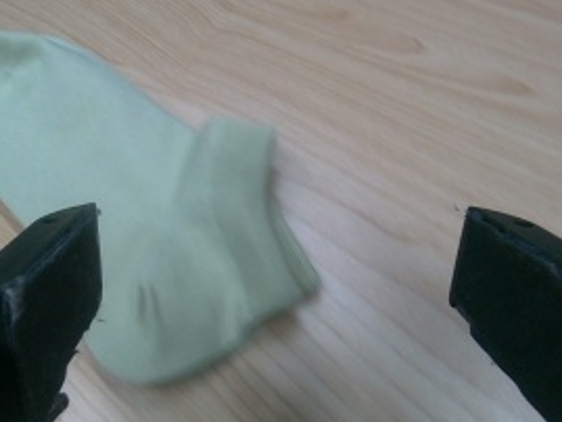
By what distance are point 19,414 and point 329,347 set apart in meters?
0.10

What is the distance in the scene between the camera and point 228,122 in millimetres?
164

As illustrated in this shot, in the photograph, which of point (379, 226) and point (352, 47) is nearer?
point (379, 226)

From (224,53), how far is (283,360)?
0.15 metres

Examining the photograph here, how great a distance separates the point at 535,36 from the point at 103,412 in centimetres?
24.2

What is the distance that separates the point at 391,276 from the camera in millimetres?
159

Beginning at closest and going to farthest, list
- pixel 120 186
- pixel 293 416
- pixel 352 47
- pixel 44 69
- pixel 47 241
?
pixel 47 241, pixel 293 416, pixel 120 186, pixel 44 69, pixel 352 47

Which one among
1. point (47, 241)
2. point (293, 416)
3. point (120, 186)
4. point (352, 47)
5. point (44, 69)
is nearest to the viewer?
point (47, 241)

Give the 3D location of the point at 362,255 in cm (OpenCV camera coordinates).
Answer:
(2.8, 1.6, 16.3)

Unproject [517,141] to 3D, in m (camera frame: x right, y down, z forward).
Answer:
(0.093, -0.028, 0.191)

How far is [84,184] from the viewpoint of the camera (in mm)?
169

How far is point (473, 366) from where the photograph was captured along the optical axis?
0.469 feet

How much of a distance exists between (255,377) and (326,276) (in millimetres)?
41

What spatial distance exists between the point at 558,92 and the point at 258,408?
179mm

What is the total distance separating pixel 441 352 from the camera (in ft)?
0.48

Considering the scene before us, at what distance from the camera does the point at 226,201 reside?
152mm

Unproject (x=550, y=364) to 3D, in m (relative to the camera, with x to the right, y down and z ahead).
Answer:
(0.042, 0.024, 0.075)

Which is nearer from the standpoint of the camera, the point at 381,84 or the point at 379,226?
the point at 379,226

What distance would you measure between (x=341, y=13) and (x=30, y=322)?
8.69 inches

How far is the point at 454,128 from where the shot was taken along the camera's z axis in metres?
0.19

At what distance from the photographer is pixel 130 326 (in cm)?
14.6

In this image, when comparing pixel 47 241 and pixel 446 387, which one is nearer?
pixel 47 241

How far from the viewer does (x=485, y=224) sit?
0.293 ft
